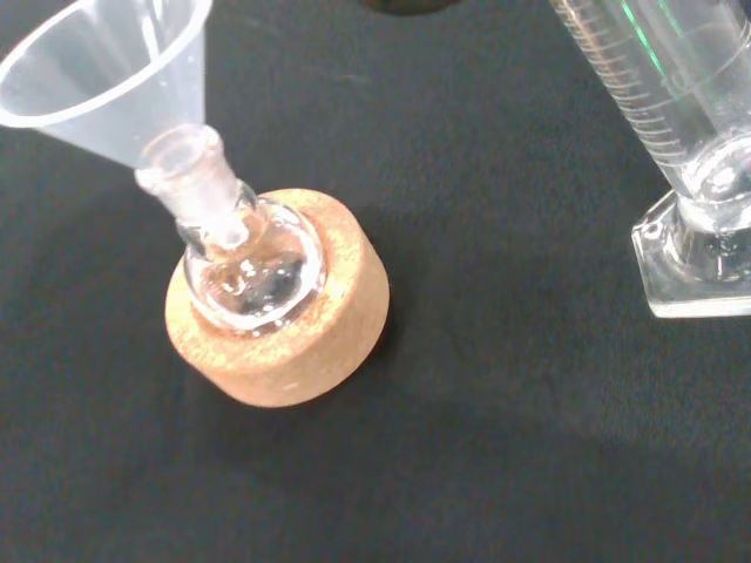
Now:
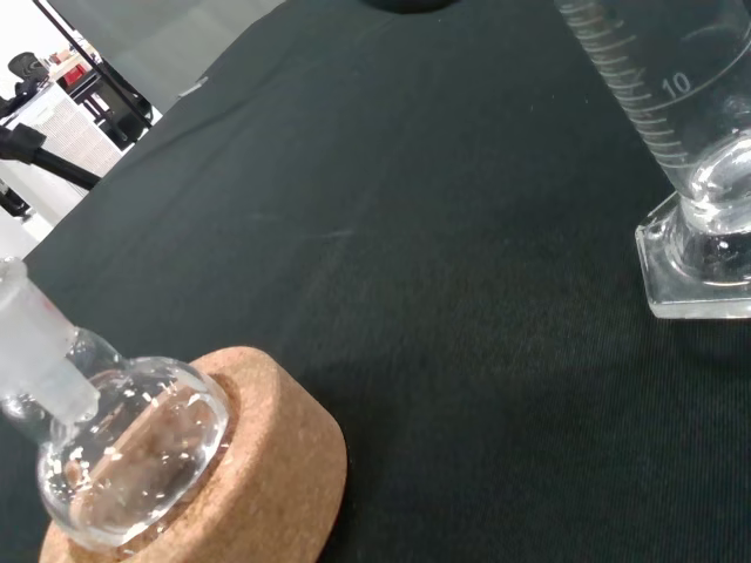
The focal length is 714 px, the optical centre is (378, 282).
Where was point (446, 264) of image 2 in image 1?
[460, 142]
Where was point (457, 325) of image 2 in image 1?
[471, 199]
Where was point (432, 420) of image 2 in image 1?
[454, 269]
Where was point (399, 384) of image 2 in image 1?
[425, 236]
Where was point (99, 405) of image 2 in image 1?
[247, 238]
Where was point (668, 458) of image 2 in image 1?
[613, 323]
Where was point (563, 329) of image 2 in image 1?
[553, 223]
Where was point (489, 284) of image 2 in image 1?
[497, 172]
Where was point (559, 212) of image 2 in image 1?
[555, 124]
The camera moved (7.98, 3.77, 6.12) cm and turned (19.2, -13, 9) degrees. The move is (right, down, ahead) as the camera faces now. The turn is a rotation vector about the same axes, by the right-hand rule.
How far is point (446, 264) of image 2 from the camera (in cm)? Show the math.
In image 1: (460, 142)
Lens distortion: small
Corrected for the turn = (460, 142) rotated by (-19.2, 13, -9) degrees = (625, 358)
Disparity in x = 625 − 446 = 179 px
Pixels from centre = 625 − 378 = 247 px
Depth = (focal length × move right − pixels from centre × move ahead) ÷ disparity = (714 × 7.98 − 247 × 6.12) ÷ 179 = (5697.72 − 1511.64) ÷ 179 = 4186.08 ÷ 179 = 23.4 cm
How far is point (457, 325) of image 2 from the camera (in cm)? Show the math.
In image 1: (471, 199)
Lens distortion: small
Corrected for the turn = (471, 199) rotated by (-19.2, 13, -9) degrees = (652, 415)
Disparity in x = 652 − 457 = 195 px
Pixels from centre = 652 − 378 = 274 px
Depth = (focal length × move right − pixels from centre × move ahead) ÷ disparity = (714 × 7.98 − 274 × 6.12) ÷ 195 = (5697.72 − 1676.88) ÷ 195 = 4020.84 ÷ 195 = 20.6 cm
